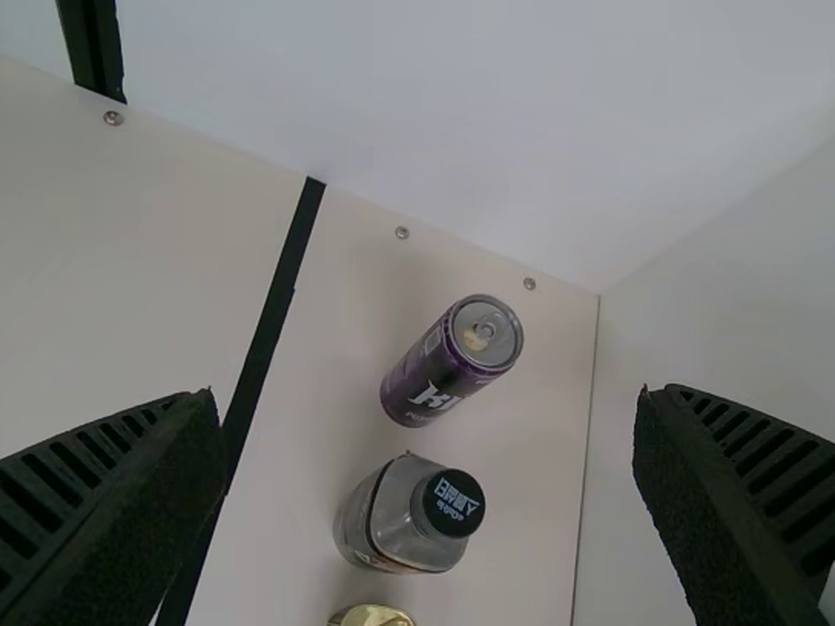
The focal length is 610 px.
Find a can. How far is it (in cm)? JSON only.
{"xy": [441, 367], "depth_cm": 40.2}
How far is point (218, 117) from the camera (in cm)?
50.4
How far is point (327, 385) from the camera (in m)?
0.496
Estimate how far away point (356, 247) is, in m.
0.550
